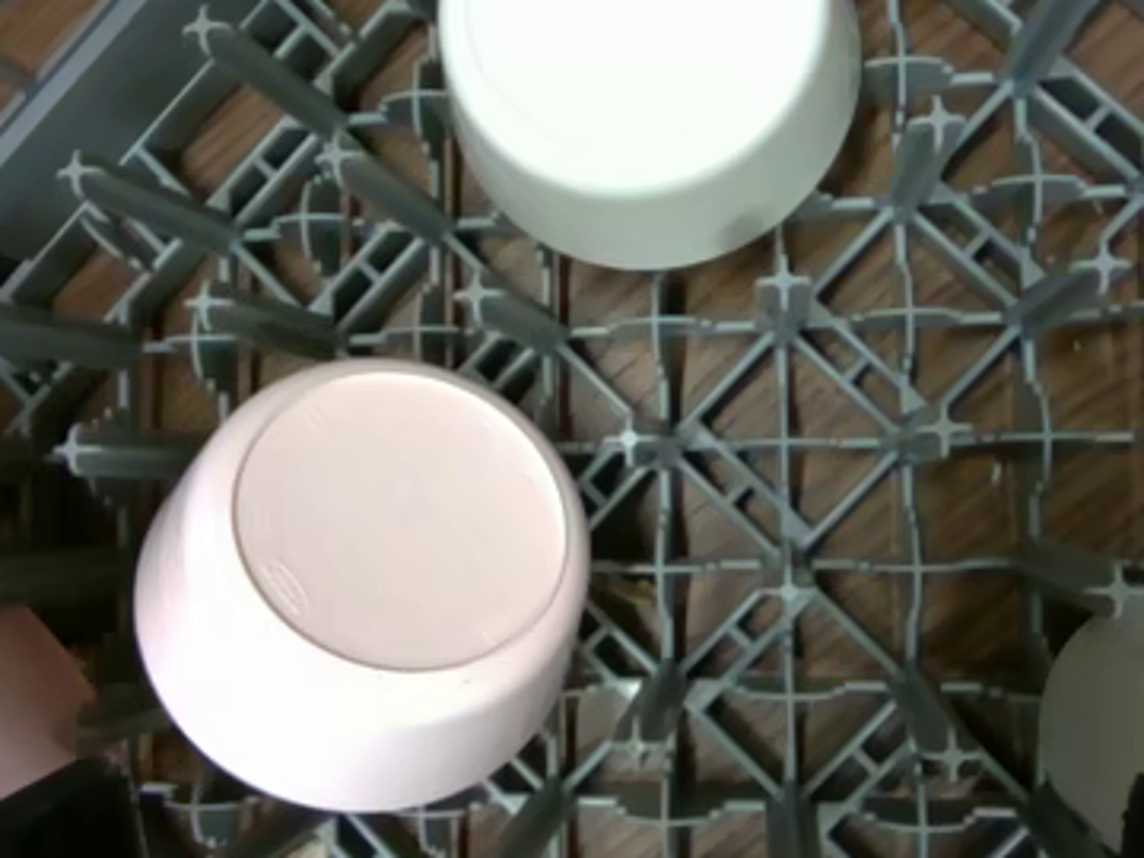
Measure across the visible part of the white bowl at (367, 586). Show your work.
Real span ≈ 11.4 cm
Opposite edges: (264, 793), (470, 381)
Span in pixels = √((470 - 264)² + (793 - 381)²) = 461 px
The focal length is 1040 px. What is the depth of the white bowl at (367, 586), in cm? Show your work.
Distance from the camera = focal length × real span / span in pixels = 1040 × 11.4 / 461 = 25.7 cm
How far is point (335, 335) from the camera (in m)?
0.339
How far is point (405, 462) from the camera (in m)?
0.259
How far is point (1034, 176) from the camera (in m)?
0.295
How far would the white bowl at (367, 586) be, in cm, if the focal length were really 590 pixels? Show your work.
Distance from the camera = focal length × real span / span in pixels = 590 × 11.4 / 461 = 14.6 cm
